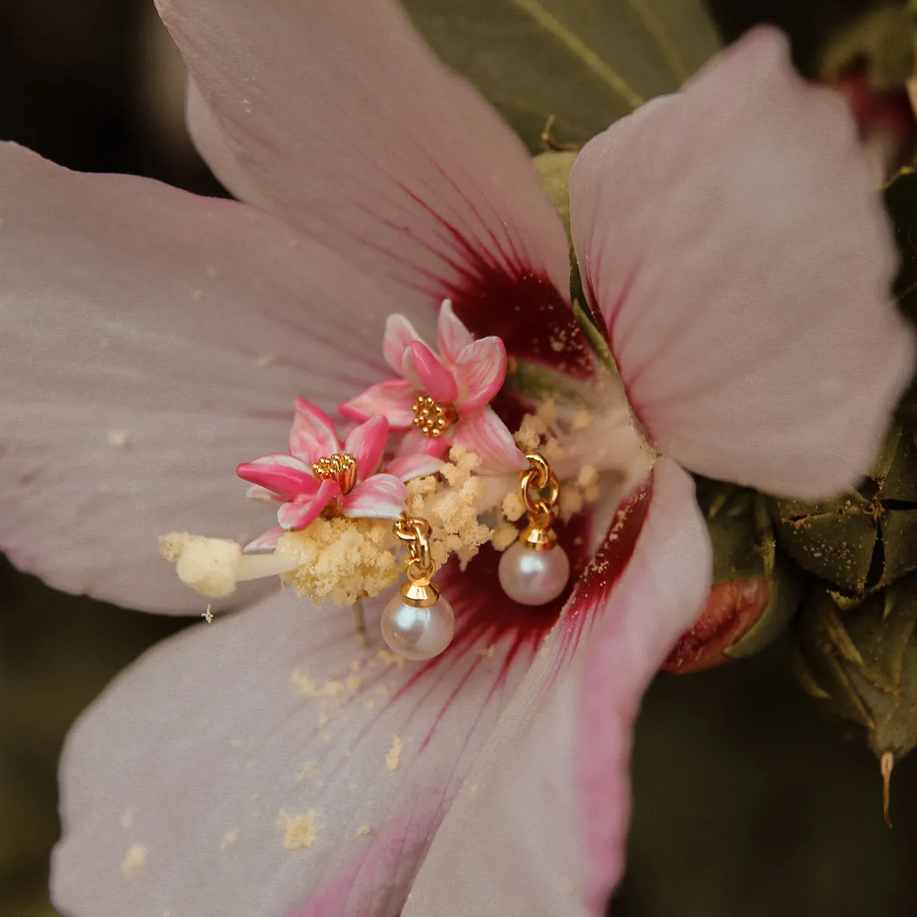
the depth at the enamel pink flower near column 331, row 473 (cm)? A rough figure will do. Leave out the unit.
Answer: 15
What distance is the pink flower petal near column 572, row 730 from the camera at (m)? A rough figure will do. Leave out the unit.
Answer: 0.12
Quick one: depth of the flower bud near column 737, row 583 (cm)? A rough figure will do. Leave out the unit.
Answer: 15
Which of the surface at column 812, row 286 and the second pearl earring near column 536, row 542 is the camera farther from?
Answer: second pearl earring near column 536, row 542
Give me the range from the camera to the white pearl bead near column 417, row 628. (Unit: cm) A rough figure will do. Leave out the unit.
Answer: 15
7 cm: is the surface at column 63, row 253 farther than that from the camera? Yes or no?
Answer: yes
